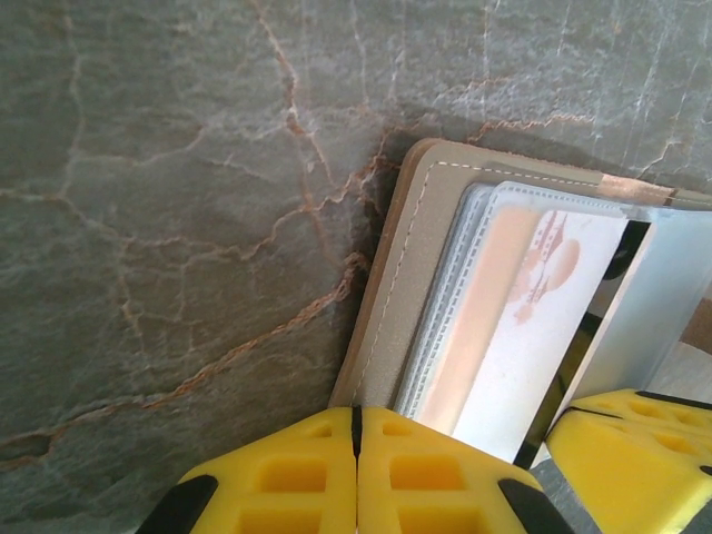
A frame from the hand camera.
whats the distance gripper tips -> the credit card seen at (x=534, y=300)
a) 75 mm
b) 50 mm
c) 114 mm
b
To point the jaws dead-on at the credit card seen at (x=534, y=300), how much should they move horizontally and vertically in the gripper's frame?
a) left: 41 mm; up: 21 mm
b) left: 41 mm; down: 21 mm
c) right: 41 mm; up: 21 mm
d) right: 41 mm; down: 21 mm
c
